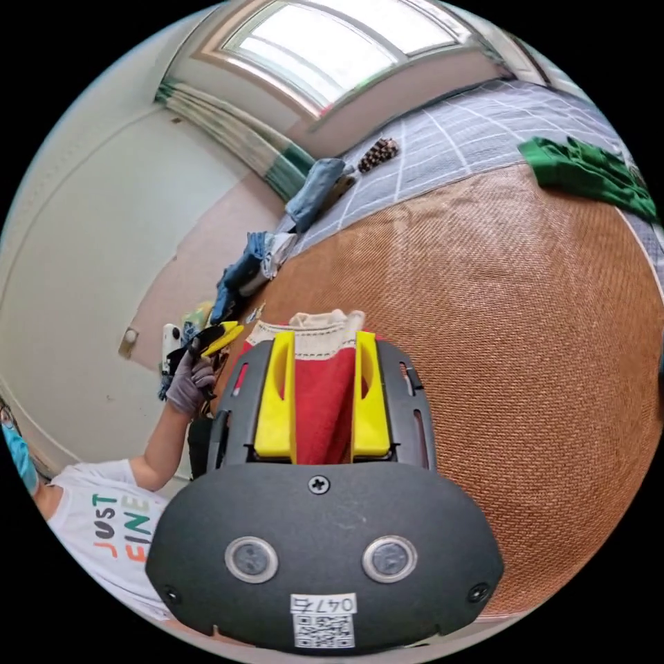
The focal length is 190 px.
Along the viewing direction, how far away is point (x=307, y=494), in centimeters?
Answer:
4.2 cm.
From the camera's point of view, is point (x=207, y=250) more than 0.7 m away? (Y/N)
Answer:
Y
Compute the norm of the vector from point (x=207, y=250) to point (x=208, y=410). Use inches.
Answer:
I'd say 54.0 in.
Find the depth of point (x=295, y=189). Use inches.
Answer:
That's 65.9 in.
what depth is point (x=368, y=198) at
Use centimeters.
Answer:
59.0 cm or so.
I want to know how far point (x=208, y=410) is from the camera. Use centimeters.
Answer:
Roughly 80.1 cm from the viewpoint.
